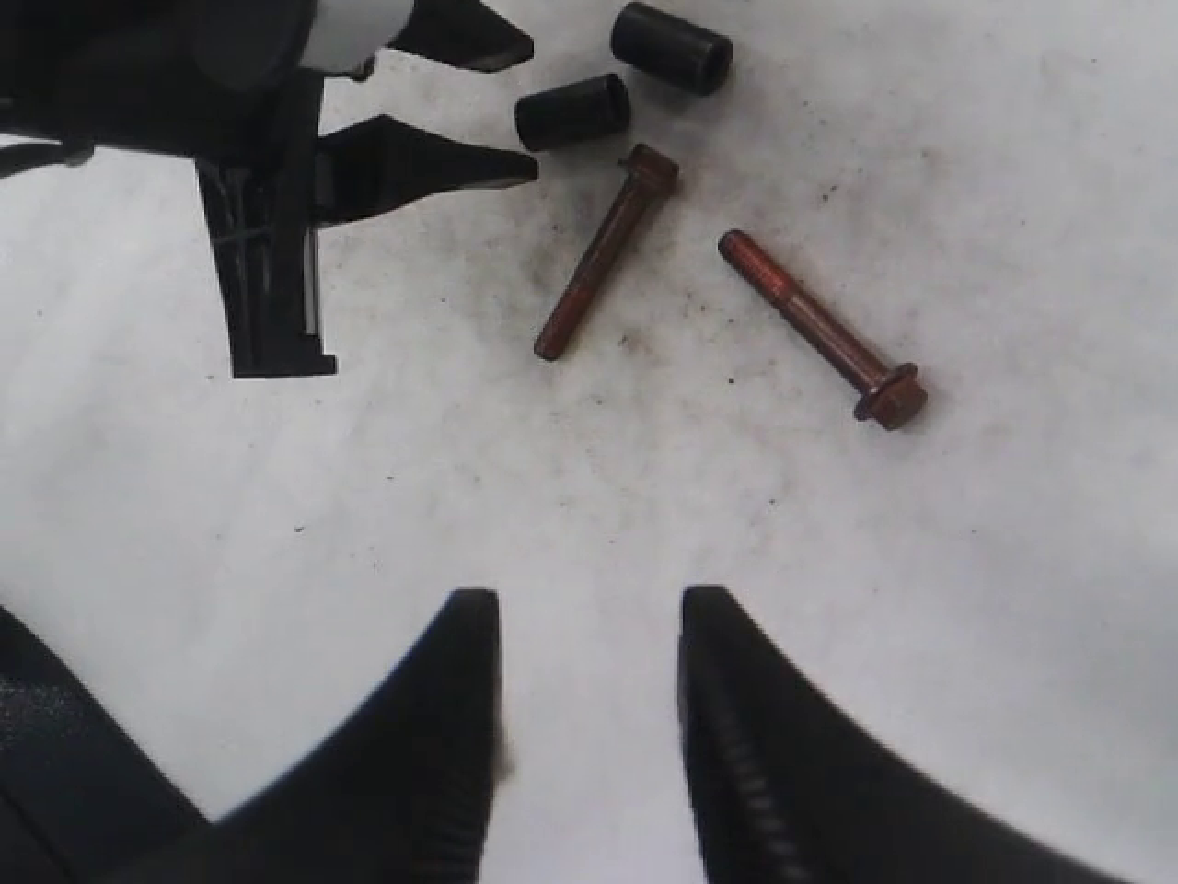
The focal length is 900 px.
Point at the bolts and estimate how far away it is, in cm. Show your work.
Location: (606, 251)
Edge pixels: (558, 358), (660, 155)
Apparent size = √((660 - 558)² + (358 - 155)²) = 227 px
True size ≈ 7.1 cm
Distance from the camera = focal length × true size / apparent size = 900 × 7.1 / 227 = 28.1 cm
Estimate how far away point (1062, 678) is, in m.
0.224
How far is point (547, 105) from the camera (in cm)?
28.4
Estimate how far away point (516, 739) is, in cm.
29.6
